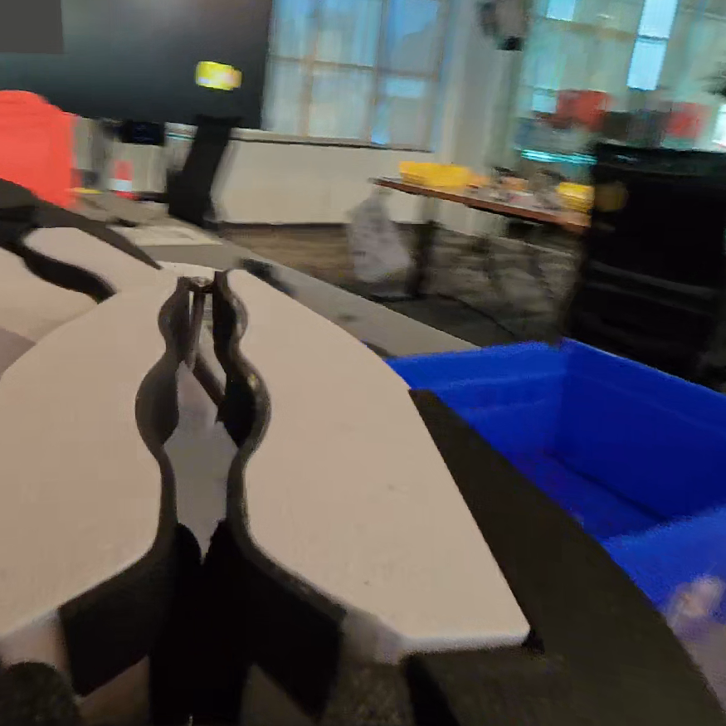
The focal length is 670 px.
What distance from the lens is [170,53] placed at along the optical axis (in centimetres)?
349.3

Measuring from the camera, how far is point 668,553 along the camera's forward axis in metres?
0.368

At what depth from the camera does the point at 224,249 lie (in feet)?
4.834

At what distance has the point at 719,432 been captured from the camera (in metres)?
0.549

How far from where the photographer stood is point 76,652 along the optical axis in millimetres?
64

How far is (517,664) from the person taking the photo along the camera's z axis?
0.227 ft

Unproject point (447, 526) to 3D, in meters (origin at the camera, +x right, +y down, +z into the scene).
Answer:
(0.008, 0.018, 0.081)

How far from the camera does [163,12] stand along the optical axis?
133.95 inches

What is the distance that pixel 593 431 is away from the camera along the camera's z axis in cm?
62.0

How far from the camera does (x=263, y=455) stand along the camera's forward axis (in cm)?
8.4
